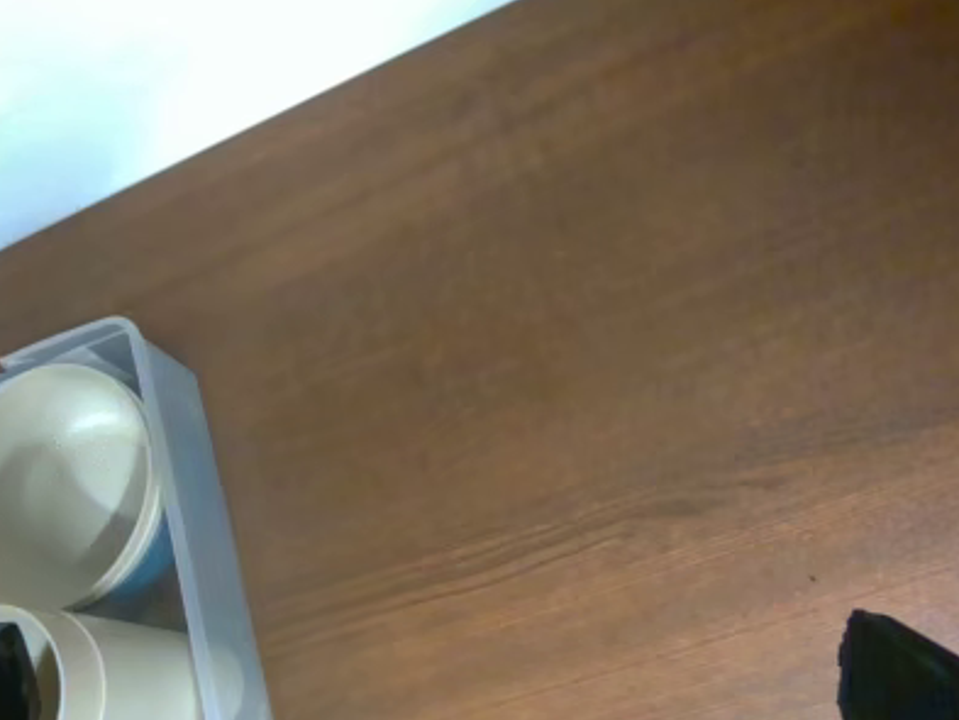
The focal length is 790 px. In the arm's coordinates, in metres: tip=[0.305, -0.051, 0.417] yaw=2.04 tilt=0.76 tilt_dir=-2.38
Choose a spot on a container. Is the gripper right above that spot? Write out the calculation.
Container: at (191, 601)
Where the gripper would land: (600, 628)
Error right in the picture ≈ -0.231 m
Error up in the picture ≈ 0.013 m
Picture right, in the arm's axes = (cos(yaw), sin(yaw)) = (cos(2.04), sin(2.04)) = (-0.452, 0.892)
Picture up, in the arm's axes = (-sin(yaw), cos(yaw)) = (-0.892, -0.452)
Move = error right × picture right + error up × picture up = -0.231 × (-0.452, 0.892) + 0.013 × (-0.892, -0.452) = (0.093, -0.212) m
Goal = tip + move = (0.305, -0.051) + (0.093, -0.212) = (0.398, -0.263) m
Distance to move = √(0.093² + (-0.212)²) = 0.232 m
Lined up (within 0.02 m)? 0.232 ≥ 0.02, so no
